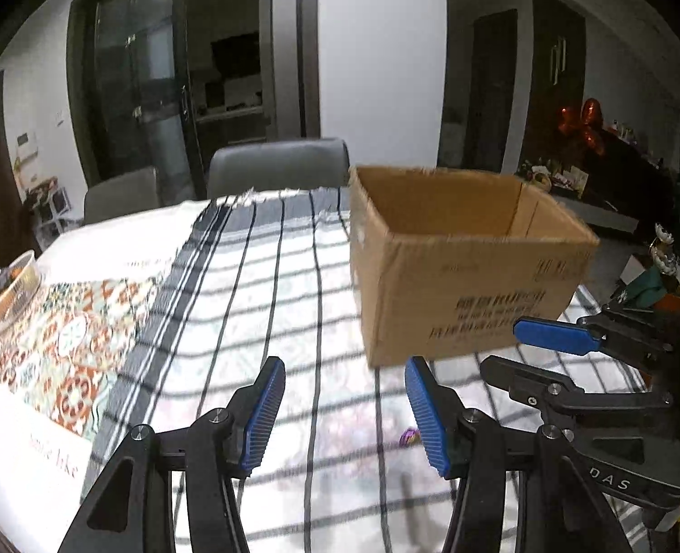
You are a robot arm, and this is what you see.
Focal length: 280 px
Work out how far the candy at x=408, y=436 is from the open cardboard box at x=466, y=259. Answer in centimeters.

Roughly 14.6 centimeters.

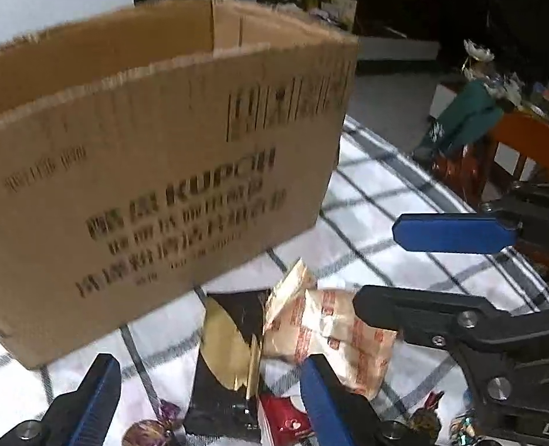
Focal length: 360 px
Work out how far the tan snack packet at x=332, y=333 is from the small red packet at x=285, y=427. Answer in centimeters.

Roughly 5.4 centimeters.

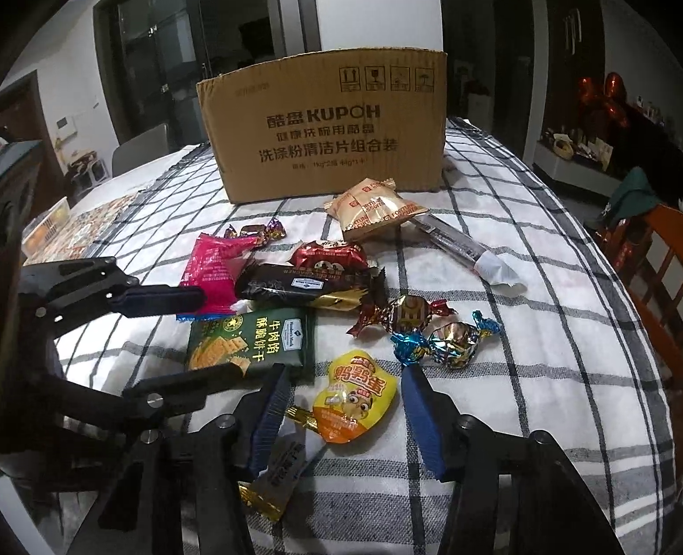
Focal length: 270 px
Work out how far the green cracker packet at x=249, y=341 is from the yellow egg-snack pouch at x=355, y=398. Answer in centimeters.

Roughly 6.8 centimeters.

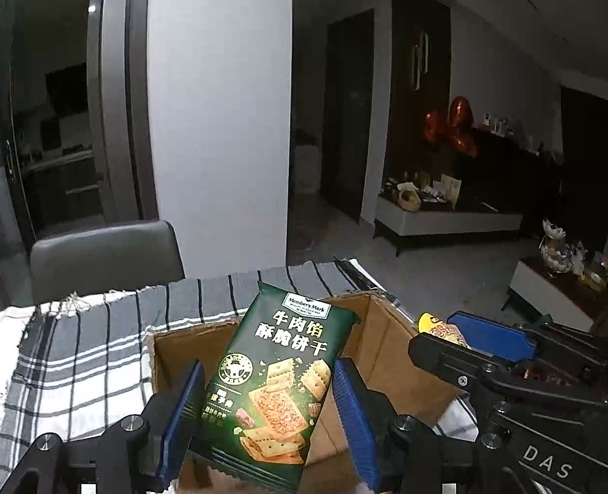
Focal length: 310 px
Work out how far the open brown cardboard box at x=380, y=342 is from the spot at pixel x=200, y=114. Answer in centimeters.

Roughly 113.2 centimeters.

